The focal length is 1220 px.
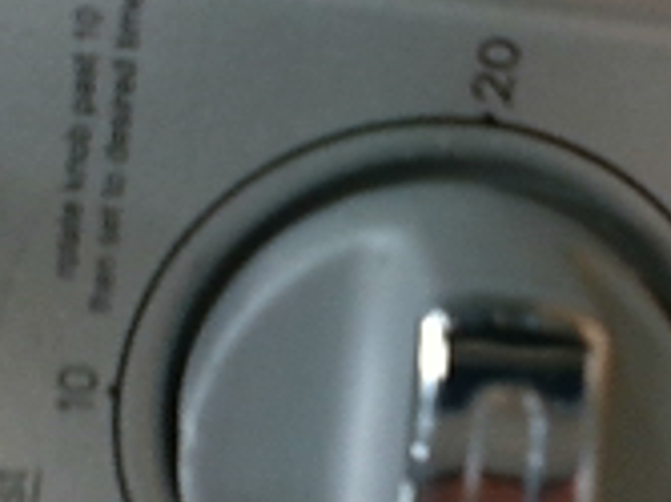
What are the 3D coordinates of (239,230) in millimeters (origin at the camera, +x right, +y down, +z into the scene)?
(-6, -1, 80)

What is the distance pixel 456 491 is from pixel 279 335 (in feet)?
0.059

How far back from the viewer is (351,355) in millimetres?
77

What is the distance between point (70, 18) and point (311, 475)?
33 millimetres

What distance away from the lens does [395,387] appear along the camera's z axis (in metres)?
0.072

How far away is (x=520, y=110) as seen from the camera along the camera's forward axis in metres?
0.078

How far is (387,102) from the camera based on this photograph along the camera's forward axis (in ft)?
0.255

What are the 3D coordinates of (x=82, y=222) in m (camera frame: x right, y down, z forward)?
(-0.016, -0.002, 0.079)

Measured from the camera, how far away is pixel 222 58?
0.076m

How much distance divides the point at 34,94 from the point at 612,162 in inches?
1.47

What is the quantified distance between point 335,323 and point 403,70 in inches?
0.65

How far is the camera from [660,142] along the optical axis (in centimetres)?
7.9

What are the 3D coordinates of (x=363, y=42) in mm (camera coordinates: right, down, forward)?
(2, -13, 76)

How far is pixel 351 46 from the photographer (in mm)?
76

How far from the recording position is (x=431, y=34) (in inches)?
3.01

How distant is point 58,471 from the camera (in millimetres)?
85
